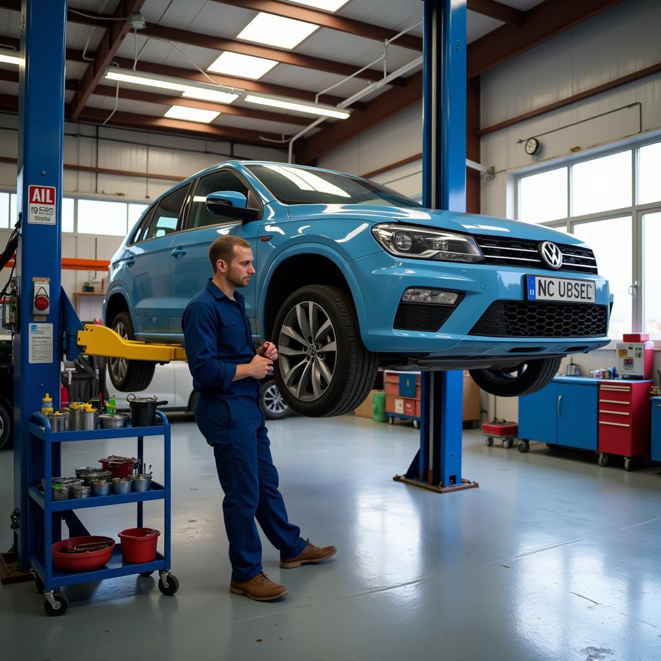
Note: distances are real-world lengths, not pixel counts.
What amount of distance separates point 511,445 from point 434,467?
2473 millimetres

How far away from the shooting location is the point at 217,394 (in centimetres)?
283

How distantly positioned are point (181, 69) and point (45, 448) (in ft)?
25.6

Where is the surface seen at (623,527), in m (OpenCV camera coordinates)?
(1.89, 1.27, 4.21)

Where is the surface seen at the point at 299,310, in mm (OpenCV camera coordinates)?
(-146, -92, 3029)

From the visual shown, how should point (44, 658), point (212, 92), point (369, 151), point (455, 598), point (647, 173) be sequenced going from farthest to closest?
1. point (369, 151)
2. point (212, 92)
3. point (647, 173)
4. point (455, 598)
5. point (44, 658)

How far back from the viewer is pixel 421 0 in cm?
748

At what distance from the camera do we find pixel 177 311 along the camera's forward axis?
3.88 meters

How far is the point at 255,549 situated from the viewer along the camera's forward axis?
2941mm

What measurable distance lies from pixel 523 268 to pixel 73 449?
19.4 ft

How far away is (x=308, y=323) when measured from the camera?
3.01 m

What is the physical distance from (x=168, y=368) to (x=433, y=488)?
4693 mm

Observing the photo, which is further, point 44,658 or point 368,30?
point 368,30

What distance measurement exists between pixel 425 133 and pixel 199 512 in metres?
3.33

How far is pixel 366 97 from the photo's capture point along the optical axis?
1034 cm

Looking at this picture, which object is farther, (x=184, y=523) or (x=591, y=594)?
(x=184, y=523)

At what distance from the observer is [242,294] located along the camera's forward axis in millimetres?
3389

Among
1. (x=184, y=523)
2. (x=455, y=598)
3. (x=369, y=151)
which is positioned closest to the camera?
(x=455, y=598)

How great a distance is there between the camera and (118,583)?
10.7 feet

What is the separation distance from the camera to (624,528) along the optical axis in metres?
4.18

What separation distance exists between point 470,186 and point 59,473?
678 cm

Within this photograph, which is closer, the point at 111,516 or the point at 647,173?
the point at 111,516

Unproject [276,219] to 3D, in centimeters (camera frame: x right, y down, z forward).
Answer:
(-26, -54, 320)
